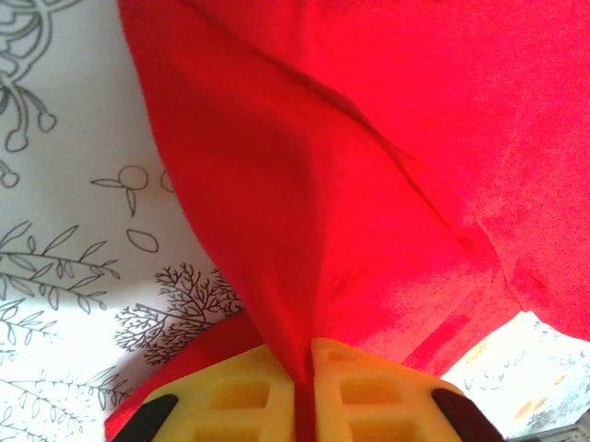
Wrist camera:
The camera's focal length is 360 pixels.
**Range to the spot at pixel (191, 131)?**
Approximately 7.8 centimeters

**Need to know the nearer one: the spot at pixel (172, 361) or the spot at pixel (390, 45).**
The spot at pixel (390, 45)

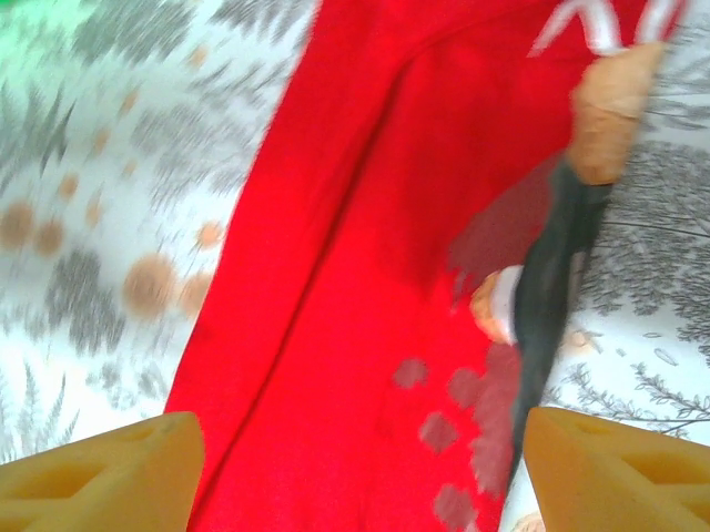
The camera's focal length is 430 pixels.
**Range to the spot at pixel (505, 88)?**
Approximately 21.1 centimeters

**Need to know the nearer one: the spot at pixel (89, 362) or the spot at pixel (489, 289).**
The spot at pixel (489, 289)

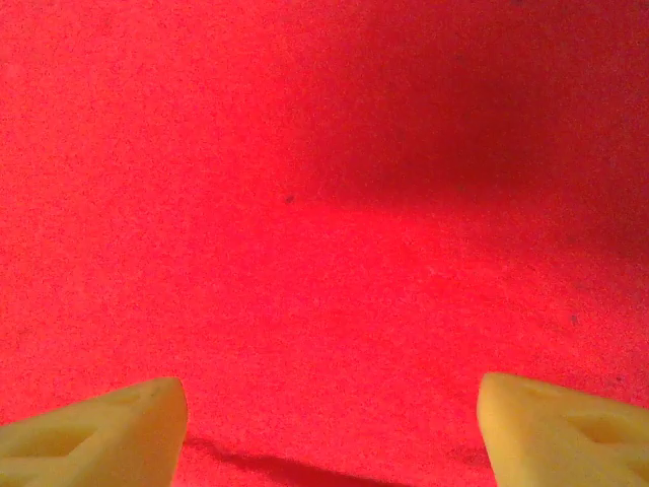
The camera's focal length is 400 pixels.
**Range to the spot at pixel (265, 247)?**
Approximately 17.9 centimeters

**Need to know the nearer one: the spot at pixel (15, 172) or the spot at pixel (352, 422).**
The spot at pixel (352, 422)

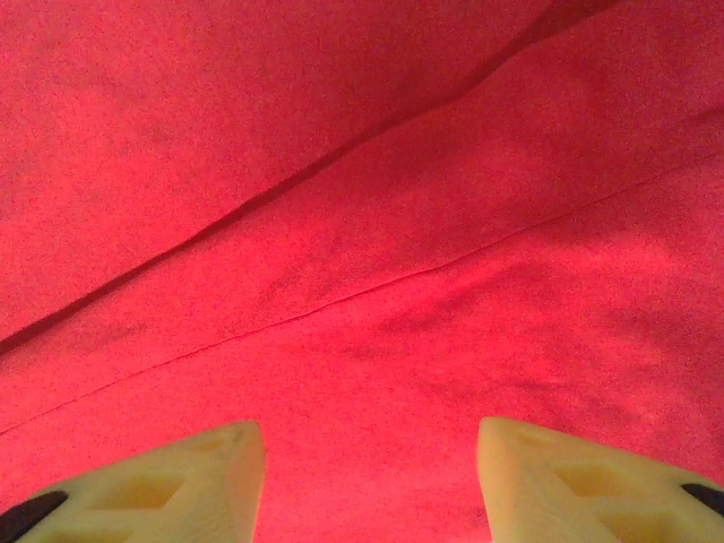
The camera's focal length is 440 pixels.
**Range to the spot at pixel (391, 415)?**
Approximately 16.3 centimeters

**Need to know the nearer one: the spot at pixel (583, 97) or the spot at pixel (48, 95).**
The spot at pixel (583, 97)

